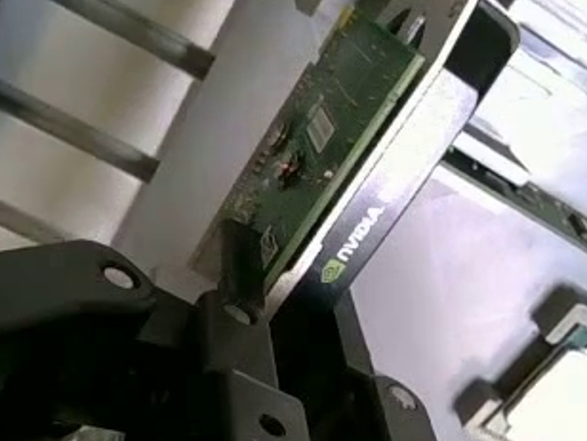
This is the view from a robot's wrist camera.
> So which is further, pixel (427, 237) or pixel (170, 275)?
pixel (427, 237)
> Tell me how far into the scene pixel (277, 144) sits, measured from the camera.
about 162 millimeters
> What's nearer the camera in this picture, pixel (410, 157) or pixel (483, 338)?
pixel (410, 157)
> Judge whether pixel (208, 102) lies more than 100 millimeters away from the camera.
yes
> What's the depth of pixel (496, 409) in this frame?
about 277 millimeters
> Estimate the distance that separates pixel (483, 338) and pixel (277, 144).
about 147 millimeters
